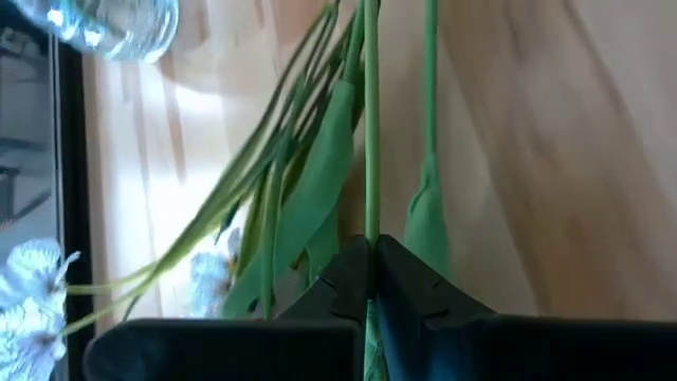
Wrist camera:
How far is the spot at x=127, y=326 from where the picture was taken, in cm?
3.5

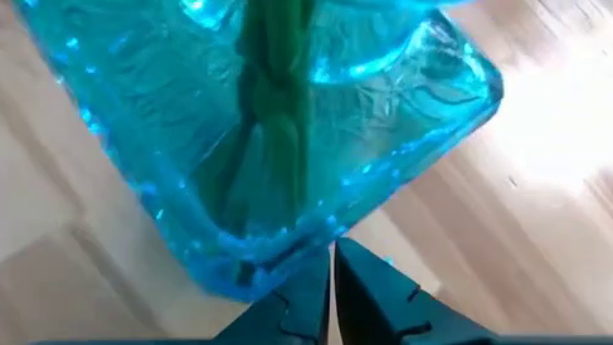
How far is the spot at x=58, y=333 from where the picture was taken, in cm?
12.2

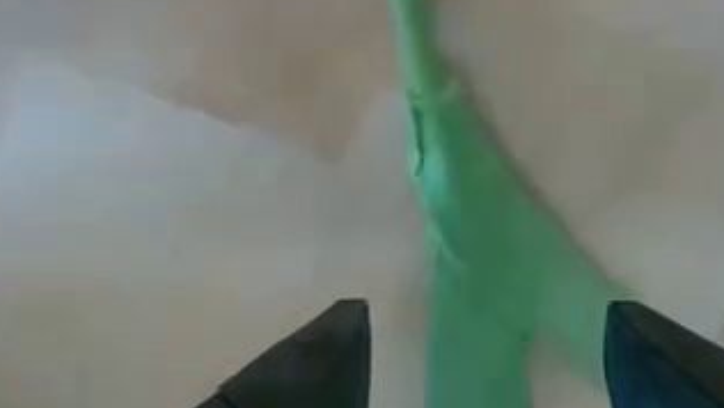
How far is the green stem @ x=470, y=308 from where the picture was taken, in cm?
13.5

